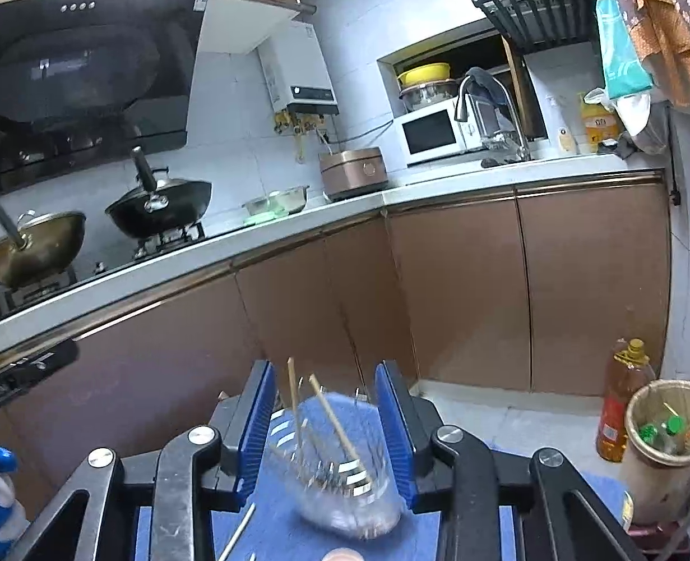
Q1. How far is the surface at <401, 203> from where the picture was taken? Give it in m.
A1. ~1.098 m.

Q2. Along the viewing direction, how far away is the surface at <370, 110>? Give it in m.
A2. ~1.626 m.

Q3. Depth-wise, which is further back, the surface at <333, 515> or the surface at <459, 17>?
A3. The surface at <459, 17>.

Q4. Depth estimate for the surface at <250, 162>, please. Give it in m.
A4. ~1.413 m.

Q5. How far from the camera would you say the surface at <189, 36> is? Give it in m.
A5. ~0.840 m.

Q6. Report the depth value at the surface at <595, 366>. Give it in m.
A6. ~0.820 m.

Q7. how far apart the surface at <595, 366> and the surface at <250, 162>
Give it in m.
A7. ~1.530 m.

